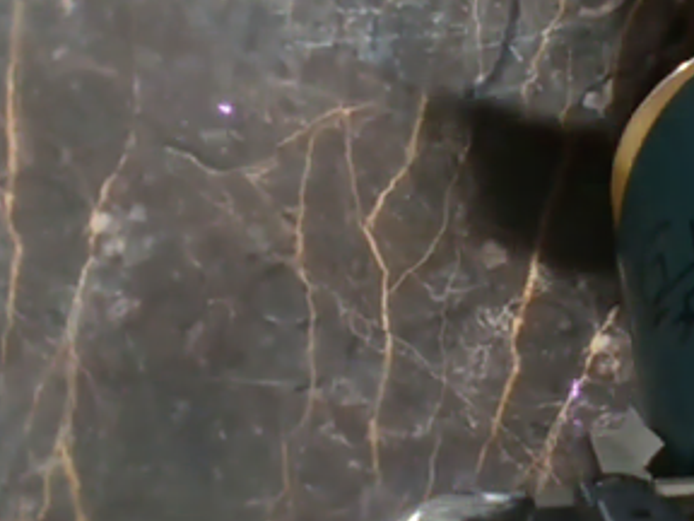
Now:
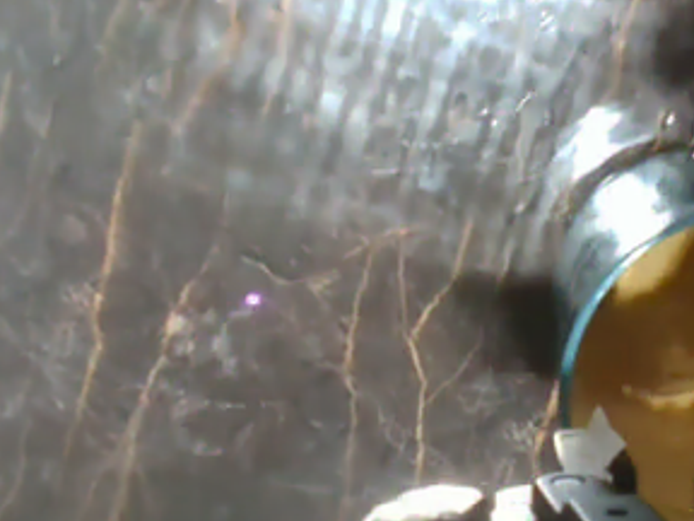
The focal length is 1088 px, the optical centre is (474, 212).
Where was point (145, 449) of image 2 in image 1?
[89, 352]
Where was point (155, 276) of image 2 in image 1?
[68, 171]
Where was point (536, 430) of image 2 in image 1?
[512, 316]
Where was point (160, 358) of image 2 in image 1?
[88, 258]
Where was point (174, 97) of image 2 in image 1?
out of view
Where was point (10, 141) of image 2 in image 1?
out of view
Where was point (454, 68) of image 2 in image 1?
out of view
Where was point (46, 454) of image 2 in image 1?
out of view
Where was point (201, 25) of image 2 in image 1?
out of view
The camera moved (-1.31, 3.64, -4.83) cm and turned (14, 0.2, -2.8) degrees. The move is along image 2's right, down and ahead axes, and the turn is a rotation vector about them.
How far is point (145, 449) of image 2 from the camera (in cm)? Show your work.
In image 1: (89, 352)
Lens distortion: small
With the camera's turn undone = (89, 352) rotated by (-14, -0.2, 2.8) degrees = (47, 616)
Shift in y = 616 − 449 = 167 px
Pixels from centre = 616 − 212 = 404 px
Depth = (focal length × move down − pixels from centre × move ahead) / shift = (1088 × 3.64 − 404 × (-4.83)) / 167 = (3960.32 − (-1951.32)) / 167 = 5911.64 / 167 = 35.4 cm
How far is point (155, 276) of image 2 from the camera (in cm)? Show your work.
In image 1: (68, 171)
Lens distortion: small
With the camera's turn undone = (68, 171) rotated by (-14, -0.2, 2.8) degrees = (52, 420)
Shift in y = 420 − 276 = 144 px
Pixels from centre = 420 − 212 = 208 px
Depth = (focal length × move down − pixels from centre × move ahead) / shift = (1088 × 3.64 − 208 × (-4.83)) / 144 = (3960.32 − (-1004.64)) / 144 = 4964.96 / 144 = 34.5 cm
